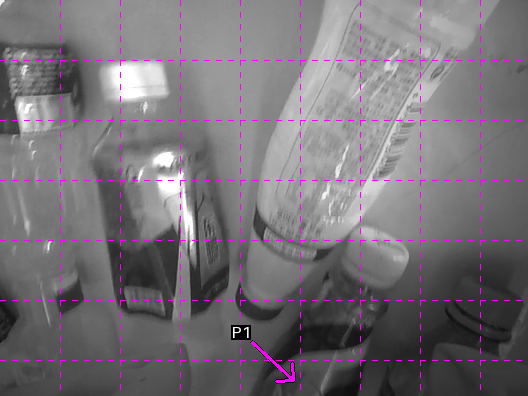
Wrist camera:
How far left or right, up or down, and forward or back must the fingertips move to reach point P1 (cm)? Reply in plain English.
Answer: 0.9 centimetres to the left, 9.2 centimetres down and 7.7 centimetres forward in the hand's frame.
